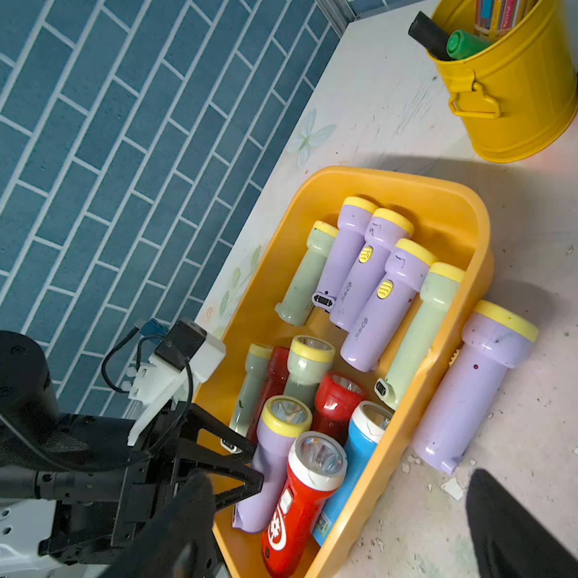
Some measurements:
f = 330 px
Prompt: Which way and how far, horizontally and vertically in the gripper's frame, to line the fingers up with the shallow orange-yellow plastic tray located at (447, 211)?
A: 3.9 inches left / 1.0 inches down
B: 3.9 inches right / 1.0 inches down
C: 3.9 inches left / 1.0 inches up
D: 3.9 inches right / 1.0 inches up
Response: D

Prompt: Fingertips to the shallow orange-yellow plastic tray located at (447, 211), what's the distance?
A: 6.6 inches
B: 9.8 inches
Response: B

